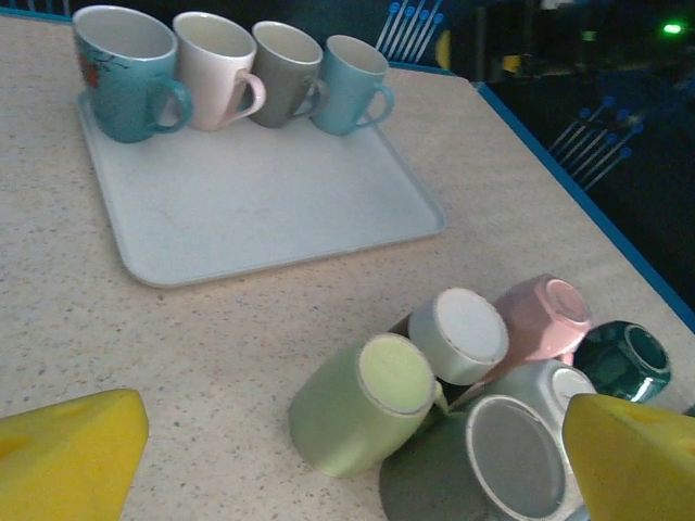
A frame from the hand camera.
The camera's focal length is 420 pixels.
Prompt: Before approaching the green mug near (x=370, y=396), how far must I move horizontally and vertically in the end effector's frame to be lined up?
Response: 0.010 m to the right and 0.115 m down.

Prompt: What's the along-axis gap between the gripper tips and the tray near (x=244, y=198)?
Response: 0.359 m.

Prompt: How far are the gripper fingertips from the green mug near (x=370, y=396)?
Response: 0.167 m.

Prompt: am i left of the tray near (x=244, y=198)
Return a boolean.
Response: False

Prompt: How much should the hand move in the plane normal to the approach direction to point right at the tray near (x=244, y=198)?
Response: 0.117 m to the left and 0.072 m down.

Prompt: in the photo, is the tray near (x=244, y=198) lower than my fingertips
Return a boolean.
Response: False.

